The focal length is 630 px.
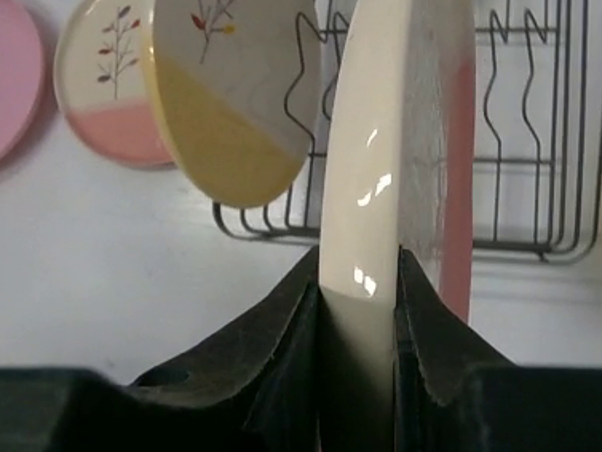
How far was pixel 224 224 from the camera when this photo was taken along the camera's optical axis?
1.830ft

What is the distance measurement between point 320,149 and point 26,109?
29.4 centimetres

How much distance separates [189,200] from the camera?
57.2 cm

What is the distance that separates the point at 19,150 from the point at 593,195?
0.525 m

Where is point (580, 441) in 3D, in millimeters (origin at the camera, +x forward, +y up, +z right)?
(31, -11, 14)

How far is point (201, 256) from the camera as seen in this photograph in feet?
1.837

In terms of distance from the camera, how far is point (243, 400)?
0.065 metres

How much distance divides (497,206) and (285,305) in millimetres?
408

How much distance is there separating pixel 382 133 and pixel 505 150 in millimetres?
394

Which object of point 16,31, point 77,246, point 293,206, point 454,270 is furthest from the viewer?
point 16,31

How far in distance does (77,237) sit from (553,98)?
0.436 metres

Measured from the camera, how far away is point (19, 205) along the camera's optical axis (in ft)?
2.054

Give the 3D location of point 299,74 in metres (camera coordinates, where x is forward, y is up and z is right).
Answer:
(0.461, 0.112, -0.001)

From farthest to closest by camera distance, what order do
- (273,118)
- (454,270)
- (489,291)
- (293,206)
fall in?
1. (293,206)
2. (489,291)
3. (273,118)
4. (454,270)

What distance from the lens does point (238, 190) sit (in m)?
0.422

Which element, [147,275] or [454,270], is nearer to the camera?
[454,270]

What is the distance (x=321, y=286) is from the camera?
0.116 meters

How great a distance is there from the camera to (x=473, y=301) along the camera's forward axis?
48.3 cm

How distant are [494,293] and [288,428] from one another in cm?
42.5

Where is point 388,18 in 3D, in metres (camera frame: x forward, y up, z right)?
(0.132, 0.045, 0.019)

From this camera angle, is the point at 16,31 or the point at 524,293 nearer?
the point at 524,293

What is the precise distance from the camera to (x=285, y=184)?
459 millimetres

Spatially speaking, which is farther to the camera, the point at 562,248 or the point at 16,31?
the point at 16,31
